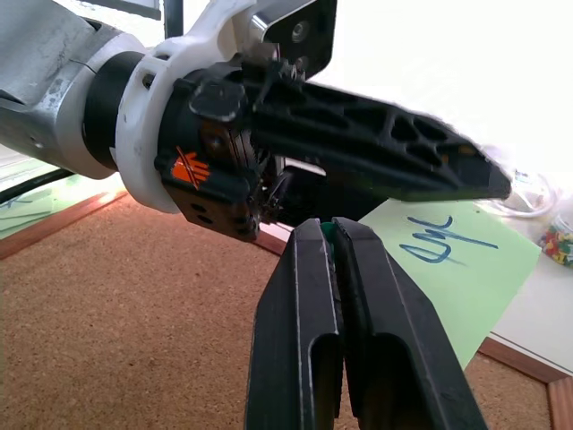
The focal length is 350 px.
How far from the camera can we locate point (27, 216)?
27.8cm

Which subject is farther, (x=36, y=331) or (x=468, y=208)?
(x=36, y=331)

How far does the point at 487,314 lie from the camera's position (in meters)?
0.100

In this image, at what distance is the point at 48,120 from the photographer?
11.6cm

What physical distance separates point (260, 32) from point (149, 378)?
0.183m

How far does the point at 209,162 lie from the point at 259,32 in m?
0.052

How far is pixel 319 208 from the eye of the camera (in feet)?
0.427

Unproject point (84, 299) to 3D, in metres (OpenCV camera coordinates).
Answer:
(-0.129, 0.056, 0.228)

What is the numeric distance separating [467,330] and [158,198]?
104 millimetres

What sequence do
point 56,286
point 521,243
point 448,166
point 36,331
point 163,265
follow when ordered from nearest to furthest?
point 448,166 < point 521,243 < point 36,331 < point 56,286 < point 163,265

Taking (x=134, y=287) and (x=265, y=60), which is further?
(x=134, y=287)

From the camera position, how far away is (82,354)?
0.650 feet

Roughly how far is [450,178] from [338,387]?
6.4 centimetres

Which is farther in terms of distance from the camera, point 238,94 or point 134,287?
point 134,287

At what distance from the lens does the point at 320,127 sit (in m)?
0.097

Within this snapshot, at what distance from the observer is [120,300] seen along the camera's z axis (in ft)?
0.762

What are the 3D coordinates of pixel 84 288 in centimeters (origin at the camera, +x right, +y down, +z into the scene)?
(-13.3, 5.0, 23.5)

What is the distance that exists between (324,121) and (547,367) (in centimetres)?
25.7

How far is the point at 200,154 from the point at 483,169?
3.26 inches

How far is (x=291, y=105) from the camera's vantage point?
0.103 meters

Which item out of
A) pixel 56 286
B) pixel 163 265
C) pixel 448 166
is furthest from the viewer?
pixel 163 265

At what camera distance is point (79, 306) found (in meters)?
0.223

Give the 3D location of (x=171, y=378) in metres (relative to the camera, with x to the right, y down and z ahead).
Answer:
(-0.062, 0.092, 0.196)
